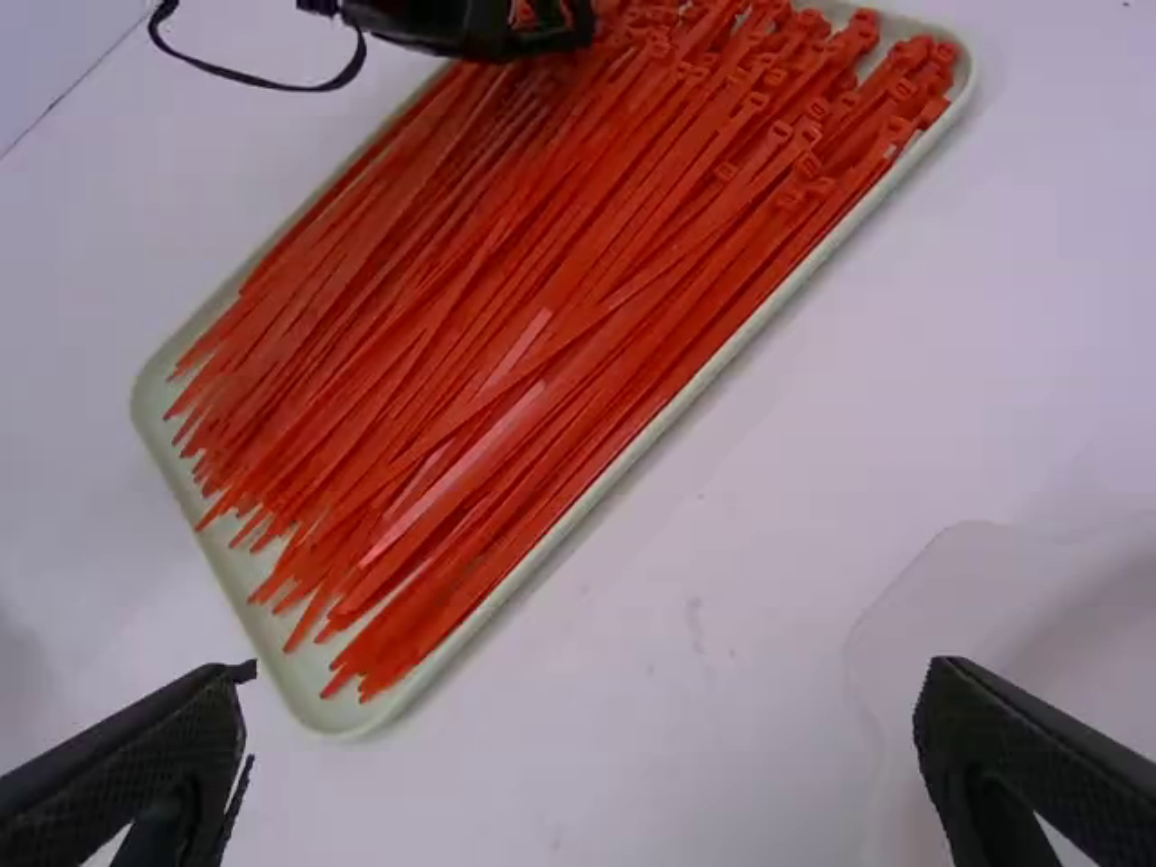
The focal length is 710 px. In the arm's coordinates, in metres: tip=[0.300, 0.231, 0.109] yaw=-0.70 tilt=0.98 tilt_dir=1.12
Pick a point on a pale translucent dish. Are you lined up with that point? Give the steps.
Pale translucent dish: at (1048, 578)
Where the gripper would land if lowered straight down: (755, 759)
Gap right in the picture ≈ 0.082 m
Gap up in the picture ≈ 0.035 m
Picture right, in the arm's axes = (cos(yaw), sin(yaw)) = (cos(-0.70), sin(-0.70)) = (0.765, -0.644)
Picture up, in the arm's axes = (-sin(yaw), cos(yaw)) = (0.644, 0.765)
Move = gap right · picture right + gap up · picture up = 0.082 · (0.765, -0.644) + 0.035 · (0.644, 0.765) = (0.085, -0.026) m
Goal = tip + move = (0.300, 0.231) + (0.085, -0.026) = (0.385, 0.205) m
Length of the move = √(0.085² + (-0.026)²) = 0.089 m
Lined up (within 0.02 m)? 0.089 ≥ 0.02, so no
